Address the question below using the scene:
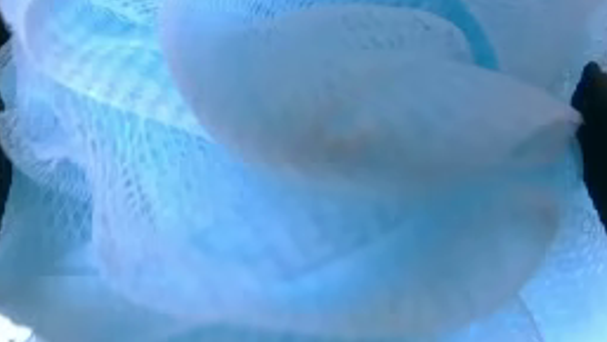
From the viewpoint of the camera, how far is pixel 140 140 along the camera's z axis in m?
0.104

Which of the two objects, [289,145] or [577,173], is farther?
[577,173]

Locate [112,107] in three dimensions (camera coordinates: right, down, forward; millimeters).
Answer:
(-26, -9, 103)

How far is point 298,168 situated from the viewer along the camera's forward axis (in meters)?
0.101

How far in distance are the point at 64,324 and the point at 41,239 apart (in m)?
0.013

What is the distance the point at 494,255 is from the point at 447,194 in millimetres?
11

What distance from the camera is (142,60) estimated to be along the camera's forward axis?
0.103 m

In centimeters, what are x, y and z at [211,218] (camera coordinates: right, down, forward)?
(-1.3, 0.6, 10.4)

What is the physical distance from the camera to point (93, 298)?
0.111 metres

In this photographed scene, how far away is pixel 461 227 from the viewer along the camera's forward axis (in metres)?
0.109

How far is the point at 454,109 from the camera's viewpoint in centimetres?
10.4

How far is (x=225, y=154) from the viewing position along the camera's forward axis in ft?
0.338

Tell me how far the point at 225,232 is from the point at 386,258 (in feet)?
0.073

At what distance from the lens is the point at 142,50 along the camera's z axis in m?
0.103

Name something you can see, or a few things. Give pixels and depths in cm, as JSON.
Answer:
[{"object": "pouf", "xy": [312, 159], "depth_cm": 10.0}]

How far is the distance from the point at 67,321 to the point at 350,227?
4.4 centimetres
